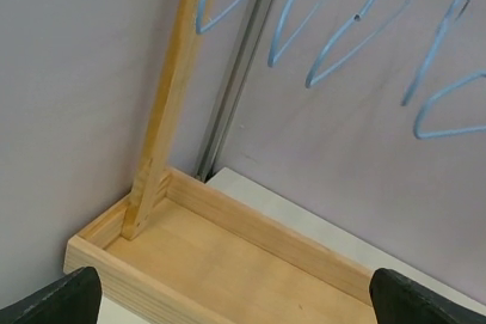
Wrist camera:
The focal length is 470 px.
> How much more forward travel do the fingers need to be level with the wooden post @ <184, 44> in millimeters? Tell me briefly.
To be level with the wooden post @ <184, 44>, the gripper must still advance 371 millimeters.
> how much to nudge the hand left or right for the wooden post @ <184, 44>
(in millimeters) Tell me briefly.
The off-center distance of the wooden post @ <184, 44> from the gripper centerline is 64 millimeters left.
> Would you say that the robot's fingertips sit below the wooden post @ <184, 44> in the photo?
Yes.
